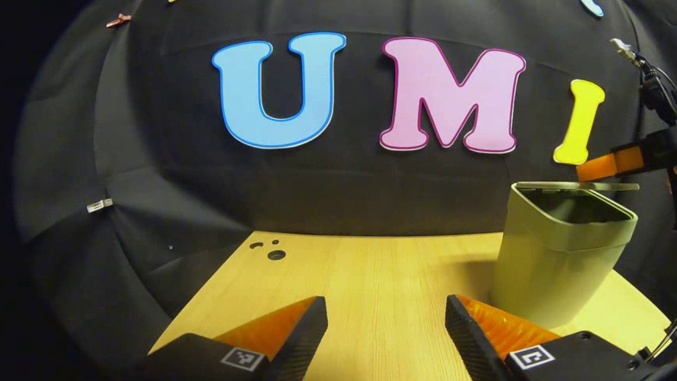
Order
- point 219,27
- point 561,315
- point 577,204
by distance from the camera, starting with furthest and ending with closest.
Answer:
point 219,27 > point 577,204 > point 561,315

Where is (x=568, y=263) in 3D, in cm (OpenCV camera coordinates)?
(30.3, 11.6, 21.4)

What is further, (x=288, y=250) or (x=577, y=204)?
(x=288, y=250)

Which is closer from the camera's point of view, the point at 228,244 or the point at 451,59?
the point at 451,59

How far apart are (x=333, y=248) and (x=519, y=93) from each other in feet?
2.19

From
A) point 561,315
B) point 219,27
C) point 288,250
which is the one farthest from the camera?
point 288,250

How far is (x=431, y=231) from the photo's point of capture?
0.65m

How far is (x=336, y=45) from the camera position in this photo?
443mm

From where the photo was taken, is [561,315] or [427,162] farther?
[427,162]

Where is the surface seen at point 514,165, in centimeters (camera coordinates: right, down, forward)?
(43.9, -7.3, 51.2)

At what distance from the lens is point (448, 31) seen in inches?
15.85

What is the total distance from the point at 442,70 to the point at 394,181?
1.038 feet

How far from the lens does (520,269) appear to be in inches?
11.86

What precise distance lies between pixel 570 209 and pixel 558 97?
345 mm

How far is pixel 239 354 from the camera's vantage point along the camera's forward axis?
0.235 feet

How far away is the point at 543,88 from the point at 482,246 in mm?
531

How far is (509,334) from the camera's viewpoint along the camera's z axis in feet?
0.25

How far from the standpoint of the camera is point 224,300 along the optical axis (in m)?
0.46

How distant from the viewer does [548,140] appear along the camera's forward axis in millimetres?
469

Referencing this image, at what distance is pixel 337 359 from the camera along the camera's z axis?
12.76 inches

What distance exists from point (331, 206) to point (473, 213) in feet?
1.29

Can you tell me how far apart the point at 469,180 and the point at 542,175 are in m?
0.23

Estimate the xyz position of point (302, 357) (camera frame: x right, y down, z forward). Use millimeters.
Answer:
(-22, 90, 94)
